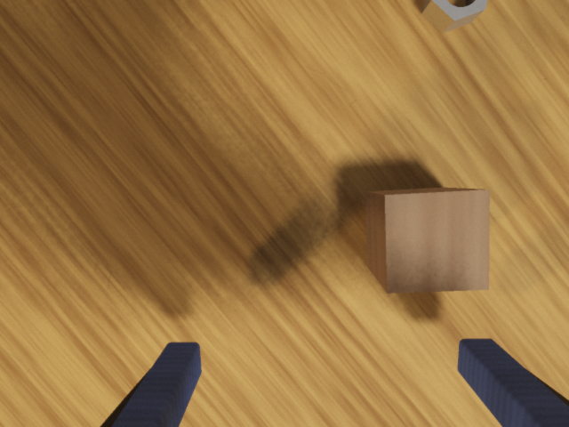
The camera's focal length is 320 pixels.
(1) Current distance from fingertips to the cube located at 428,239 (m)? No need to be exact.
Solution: 0.05
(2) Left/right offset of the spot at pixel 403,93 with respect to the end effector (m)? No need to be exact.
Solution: right: 0.03
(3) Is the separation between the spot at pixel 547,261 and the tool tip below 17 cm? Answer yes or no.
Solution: yes
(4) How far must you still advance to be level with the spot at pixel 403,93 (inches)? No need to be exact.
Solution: 1
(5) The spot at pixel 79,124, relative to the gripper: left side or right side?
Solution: left
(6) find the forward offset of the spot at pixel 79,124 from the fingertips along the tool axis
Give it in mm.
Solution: 28
